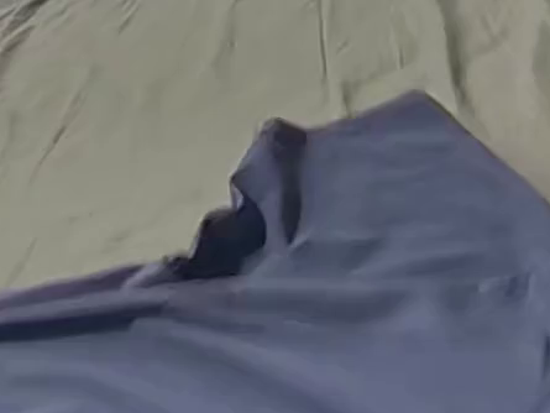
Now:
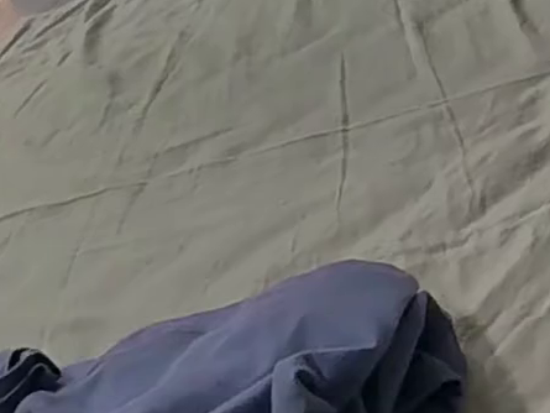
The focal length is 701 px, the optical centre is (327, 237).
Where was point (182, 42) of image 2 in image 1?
[91, 81]
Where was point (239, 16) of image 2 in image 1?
[155, 56]
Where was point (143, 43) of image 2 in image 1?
[52, 77]
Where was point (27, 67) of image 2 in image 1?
out of view
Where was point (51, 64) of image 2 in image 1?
out of view
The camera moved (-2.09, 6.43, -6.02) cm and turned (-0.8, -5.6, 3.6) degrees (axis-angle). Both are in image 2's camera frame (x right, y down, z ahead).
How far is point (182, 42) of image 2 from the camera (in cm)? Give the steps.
In image 1: (91, 81)
Lens distortion: too large to triangulate
Estimated depth ≈ 77.6 cm
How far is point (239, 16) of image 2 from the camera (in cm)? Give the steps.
In image 1: (155, 56)
Lens distortion: too large to triangulate
Estimated depth ≈ 78.1 cm
